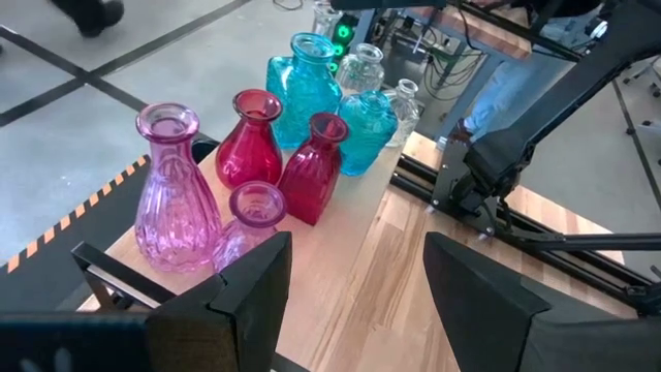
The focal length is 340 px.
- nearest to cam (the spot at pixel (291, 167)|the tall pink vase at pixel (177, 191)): tall pink vase at pixel (177, 191)
